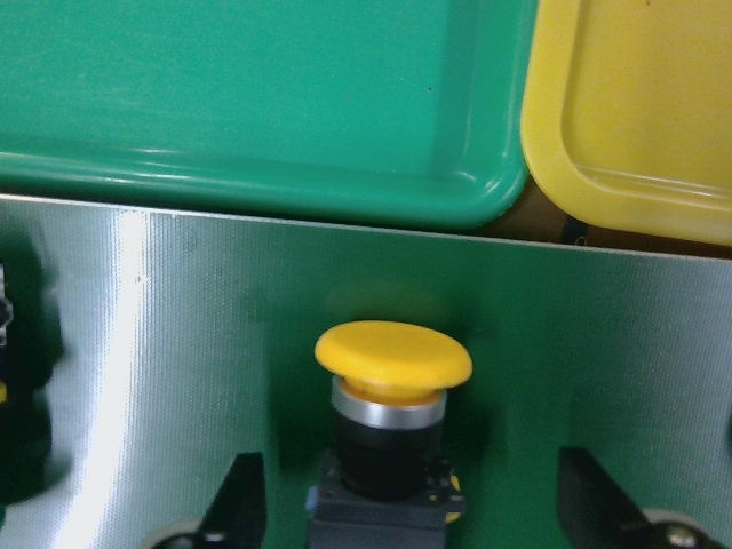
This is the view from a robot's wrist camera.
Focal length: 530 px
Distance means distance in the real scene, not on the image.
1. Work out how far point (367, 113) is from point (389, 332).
10.7 centimetres
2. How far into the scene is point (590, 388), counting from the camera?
15.4 centimetres
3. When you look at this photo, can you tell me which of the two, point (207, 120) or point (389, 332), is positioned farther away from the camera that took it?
point (207, 120)
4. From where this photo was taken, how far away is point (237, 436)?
15.2 centimetres
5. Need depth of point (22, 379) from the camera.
15.0 centimetres
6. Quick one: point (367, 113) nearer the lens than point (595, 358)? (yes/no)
no
